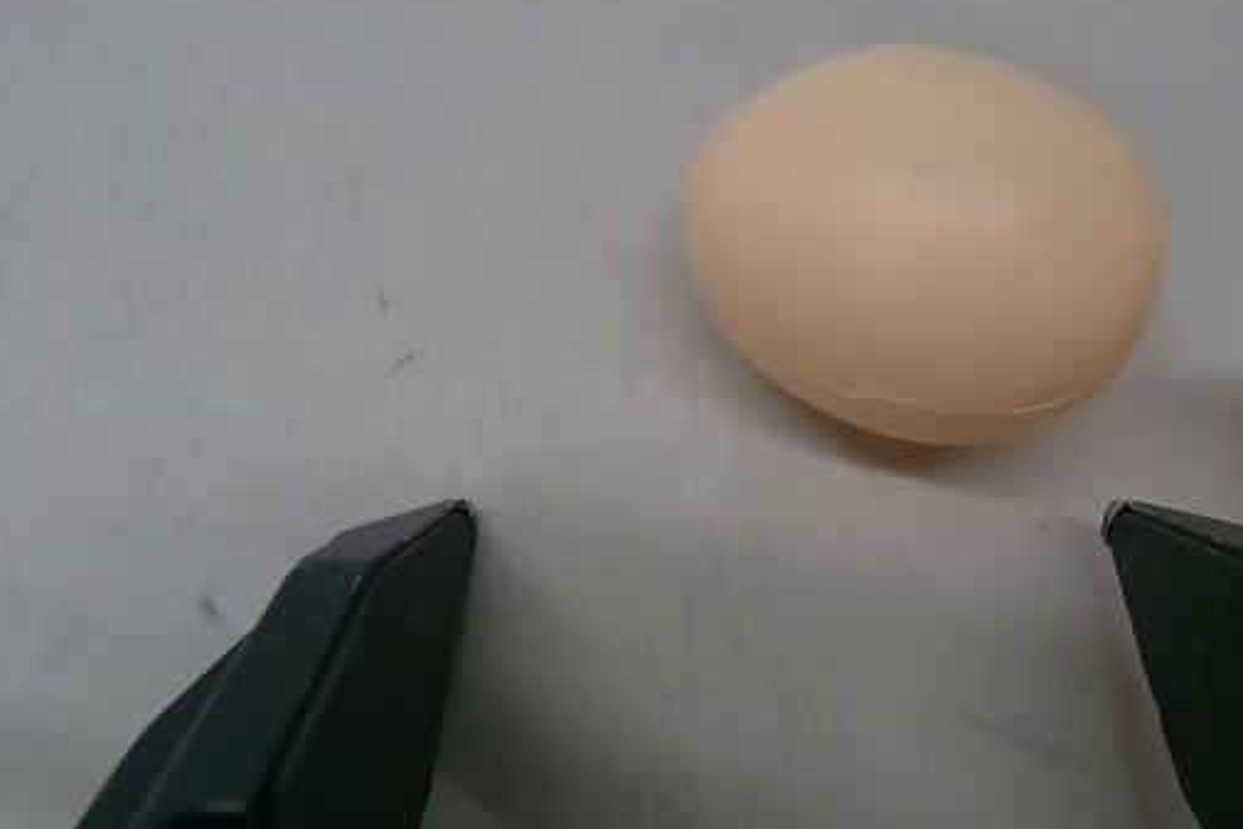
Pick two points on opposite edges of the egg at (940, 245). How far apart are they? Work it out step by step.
True size: about 5.2 cm
Endpoints: (687, 245), (1163, 245)
Size in the image = 1163 - 687 = 476 px
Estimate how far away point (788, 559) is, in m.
0.10
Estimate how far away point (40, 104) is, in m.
0.13
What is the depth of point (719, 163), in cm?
11.4
